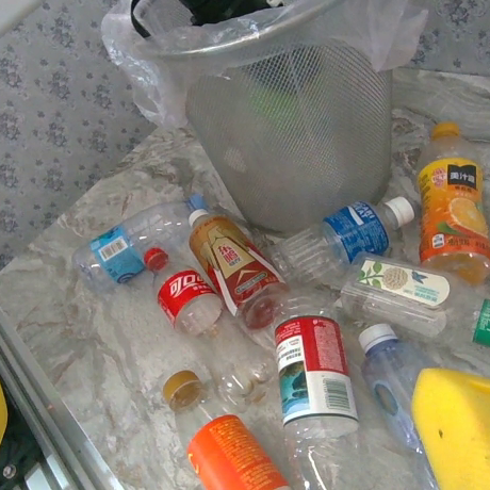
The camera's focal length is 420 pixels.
1. The orange juice bottle at (455, 245) sits on which side of the fingers, left or right? Format: JSON
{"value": "right"}
2. How far in front of the end effector tip, along its axis, is the orange juice bottle at (455, 245)? (in cm) Format: JSON
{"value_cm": 26.9}
